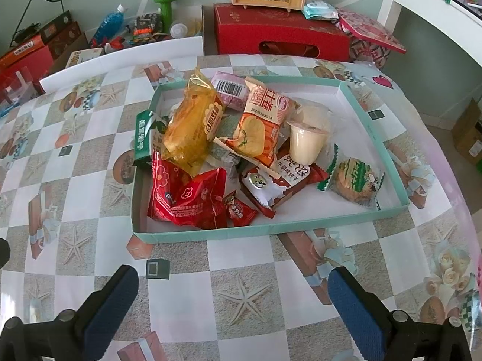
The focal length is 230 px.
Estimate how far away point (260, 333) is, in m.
0.177
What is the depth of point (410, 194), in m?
0.225
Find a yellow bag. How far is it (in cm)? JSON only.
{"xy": [192, 130], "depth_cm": 20.0}
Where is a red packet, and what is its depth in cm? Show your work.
Pixel: (186, 197)
Opposite edges: (151, 188), (224, 194)
Span in the image = √((224 − 151)² + (194 − 188)²) = 73 px
Real span ≈ 6.3 cm
Depth = focal length × real span ÷ span in the image = 230 × 6.3 ÷ 73 = 19.8 cm
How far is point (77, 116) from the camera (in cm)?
31.1
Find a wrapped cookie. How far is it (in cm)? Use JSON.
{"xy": [353, 180], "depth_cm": 21.8}
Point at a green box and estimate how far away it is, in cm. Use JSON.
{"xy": [144, 135], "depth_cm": 22.4}
